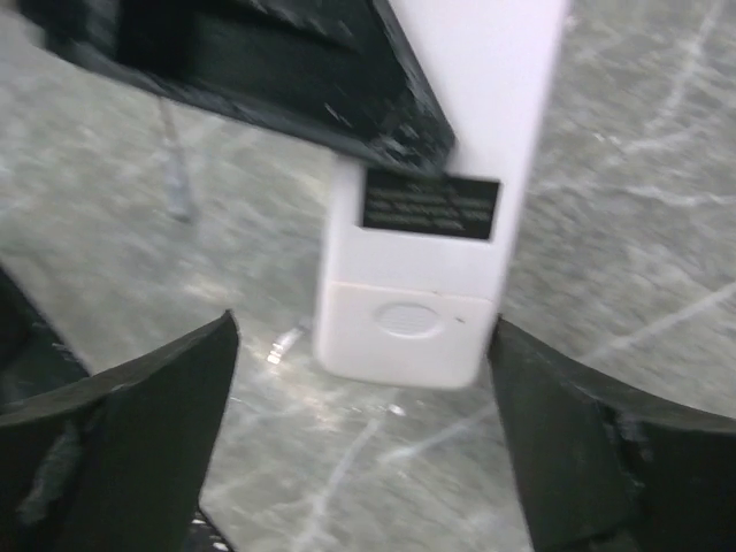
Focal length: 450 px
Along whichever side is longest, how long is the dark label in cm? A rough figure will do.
3 cm
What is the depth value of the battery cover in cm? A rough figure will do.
13 cm
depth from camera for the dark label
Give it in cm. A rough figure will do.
12 cm
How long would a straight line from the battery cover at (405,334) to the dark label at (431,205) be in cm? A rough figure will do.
4 cm
